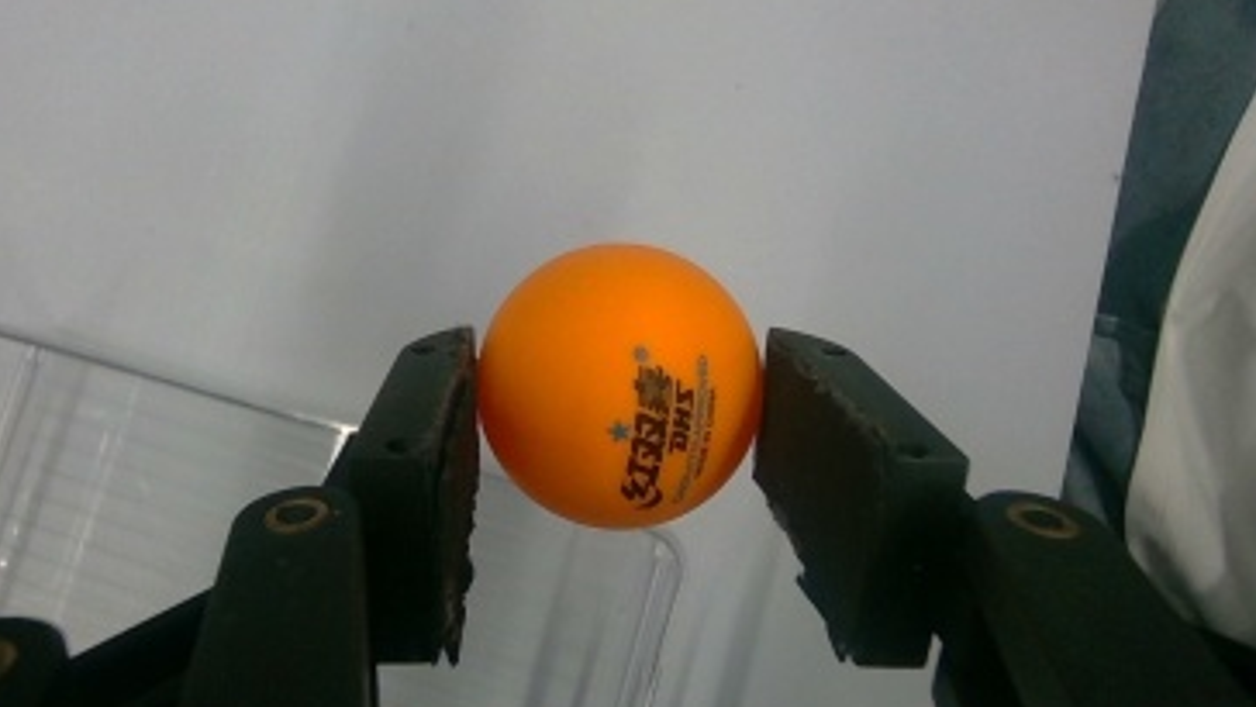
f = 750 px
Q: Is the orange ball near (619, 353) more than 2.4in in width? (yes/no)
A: No
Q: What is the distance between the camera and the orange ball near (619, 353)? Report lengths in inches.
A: Somewhere near 3in.
